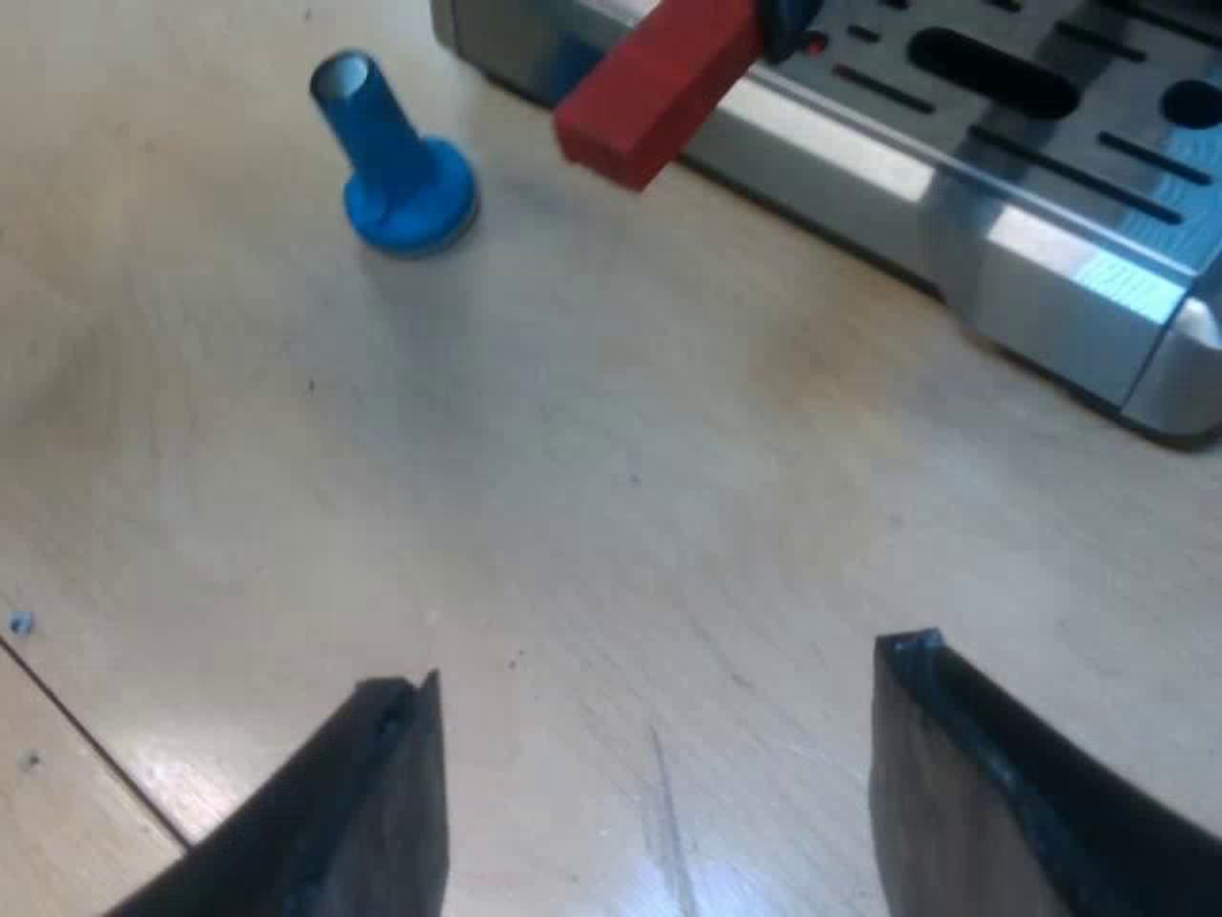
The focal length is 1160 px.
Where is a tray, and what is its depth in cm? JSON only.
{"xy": [1032, 211], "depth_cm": 33.8}
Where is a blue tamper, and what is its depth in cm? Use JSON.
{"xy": [392, 163], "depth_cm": 41.8}
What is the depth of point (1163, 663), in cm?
33.3
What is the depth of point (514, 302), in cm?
42.9
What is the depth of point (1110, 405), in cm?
36.9
